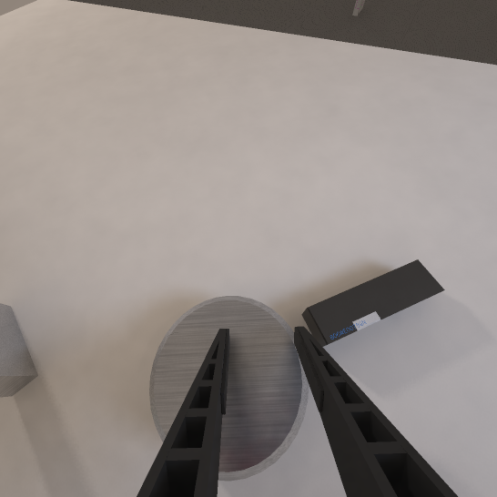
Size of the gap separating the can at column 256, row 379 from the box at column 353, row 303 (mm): 16
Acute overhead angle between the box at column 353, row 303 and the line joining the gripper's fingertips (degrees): 20
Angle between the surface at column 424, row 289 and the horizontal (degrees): 0
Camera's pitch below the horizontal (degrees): 61
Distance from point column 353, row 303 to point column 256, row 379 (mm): 77
